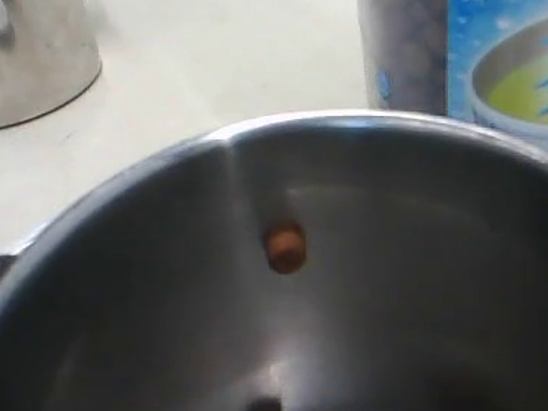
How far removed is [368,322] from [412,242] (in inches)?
0.87

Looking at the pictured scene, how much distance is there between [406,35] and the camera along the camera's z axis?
147 mm

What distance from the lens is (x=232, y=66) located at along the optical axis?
12.05 inches

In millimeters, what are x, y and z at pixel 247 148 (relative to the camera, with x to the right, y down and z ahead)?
(-5, -10, 124)

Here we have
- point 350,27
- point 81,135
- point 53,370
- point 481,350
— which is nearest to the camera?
point 53,370

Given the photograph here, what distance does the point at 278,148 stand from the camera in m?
0.125

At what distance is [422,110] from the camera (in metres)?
0.155

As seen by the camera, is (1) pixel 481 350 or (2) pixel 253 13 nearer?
(1) pixel 481 350

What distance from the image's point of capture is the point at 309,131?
4.83 inches

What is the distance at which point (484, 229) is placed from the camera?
0.122 metres

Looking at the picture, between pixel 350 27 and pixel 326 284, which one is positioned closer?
pixel 326 284

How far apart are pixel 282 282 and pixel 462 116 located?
51mm

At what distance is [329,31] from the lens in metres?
0.321

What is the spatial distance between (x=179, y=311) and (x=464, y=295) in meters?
0.051

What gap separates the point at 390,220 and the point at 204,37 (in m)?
0.225

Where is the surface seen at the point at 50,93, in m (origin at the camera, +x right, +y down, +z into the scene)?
(-0.090, -0.045, 0.289)

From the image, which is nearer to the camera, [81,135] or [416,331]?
[416,331]

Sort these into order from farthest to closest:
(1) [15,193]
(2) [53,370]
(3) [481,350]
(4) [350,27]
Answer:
(4) [350,27] → (1) [15,193] → (3) [481,350] → (2) [53,370]

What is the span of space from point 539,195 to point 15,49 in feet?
0.722

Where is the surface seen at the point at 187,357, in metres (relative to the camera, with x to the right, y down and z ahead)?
(-0.016, 0.028, 0.140)

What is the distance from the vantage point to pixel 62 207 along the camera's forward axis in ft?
0.793

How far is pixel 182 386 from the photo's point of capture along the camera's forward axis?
14.3cm
